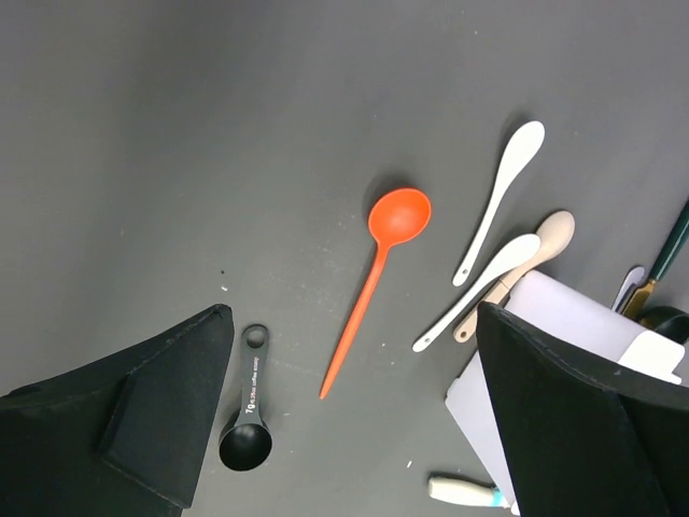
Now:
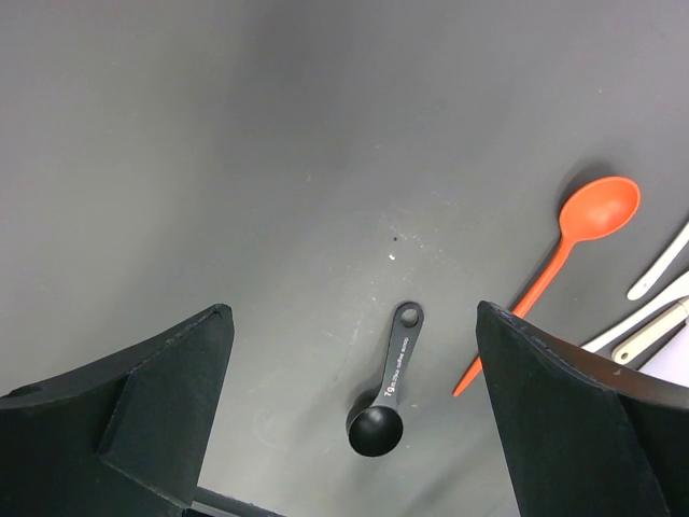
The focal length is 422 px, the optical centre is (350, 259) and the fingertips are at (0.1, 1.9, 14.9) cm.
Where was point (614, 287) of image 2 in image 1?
[439, 276]
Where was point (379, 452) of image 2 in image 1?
[253, 465]
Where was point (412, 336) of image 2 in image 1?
[262, 355]
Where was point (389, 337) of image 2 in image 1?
[239, 359]
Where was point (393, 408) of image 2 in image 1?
[258, 424]
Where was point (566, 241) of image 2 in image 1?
[381, 247]
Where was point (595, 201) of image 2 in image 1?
[394, 211]
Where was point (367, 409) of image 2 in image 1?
[234, 428]
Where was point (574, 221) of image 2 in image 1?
[382, 229]
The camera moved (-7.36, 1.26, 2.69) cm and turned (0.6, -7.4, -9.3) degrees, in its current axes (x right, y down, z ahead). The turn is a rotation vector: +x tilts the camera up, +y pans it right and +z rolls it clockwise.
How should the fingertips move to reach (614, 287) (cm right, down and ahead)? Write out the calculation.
Match in image 1: (439, 276)
Lens distortion: small
With the camera's turn undone = (439, 276) rotated by (-0.6, 7.4, 9.3) degrees = (493, 300)
Disparity in x = 493 - 614 = -121 px
Pixels from centre = 493 - 350 = 143 px
Depth = (focal length · move right - pixels from centre · move ahead) / disparity = (422 · (-7.36) - 143 · 2.69) / (-121) = (-3105.92 - 384.67) / (-121) = -3490.59 / (-121) = 28.8 cm
Right of the camera ≈ 18.2 cm
Down from the camera ≈ 1.9 cm
From the fingertips = (right, down, depth) - fingertips = (18.2, 1.9, 28.8) - (0.1, 1.9, 14.9) = (18.1, 0.0, 13.9) cm
Would the fingertips close on that exact spot? no
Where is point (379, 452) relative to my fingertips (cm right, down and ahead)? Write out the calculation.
Match in image 1: (253, 465)
Lens distortion: small
With the camera's turn undone = (253, 465) rotated by (-0.6, 7.4, 9.3) degrees = (277, 451)
Disparity in x = 277 - 379 = -102 px
Pixels from centre = 277 - 350 = -73 px
Depth = (focal length · move right - pixels from centre · move ahead) / disparity = (422 · (-7.36) - (-73) · 2.69) / (-102) = (-3105.92 - (-196.37)) / (-102) = -2909.55 / (-102) = 28.5 cm
Right of the camera ≈ 2.0 cm
Down from the camera ≈ 13.2 cm
From the fingertips = (right, down, depth) - fingertips = (2.0, 13.2, 28.5) - (0.1, 1.9, 14.9) = (1.9, 11.3, 13.6) cm
Would the fingertips close on that exact spot? no
